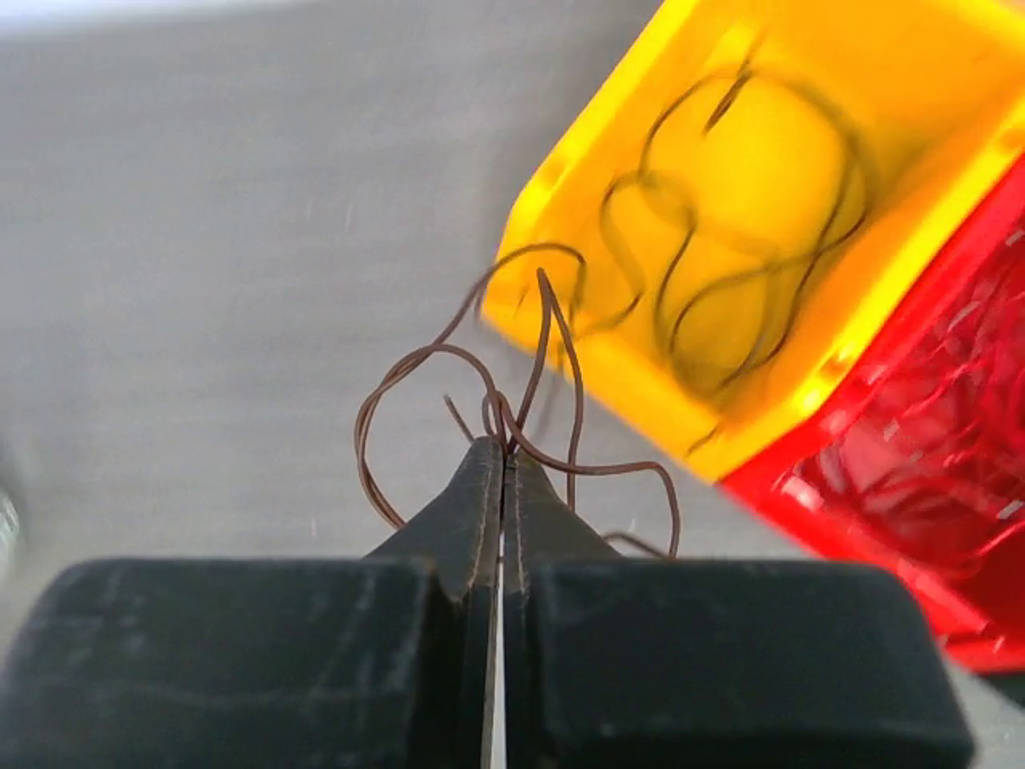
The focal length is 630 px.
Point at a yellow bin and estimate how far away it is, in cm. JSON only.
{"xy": [777, 152], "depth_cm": 27.3}
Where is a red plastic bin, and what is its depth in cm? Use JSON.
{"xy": [908, 399], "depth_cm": 26.2}
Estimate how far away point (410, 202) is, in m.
0.299
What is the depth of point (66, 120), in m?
0.323
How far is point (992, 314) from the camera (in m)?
0.256
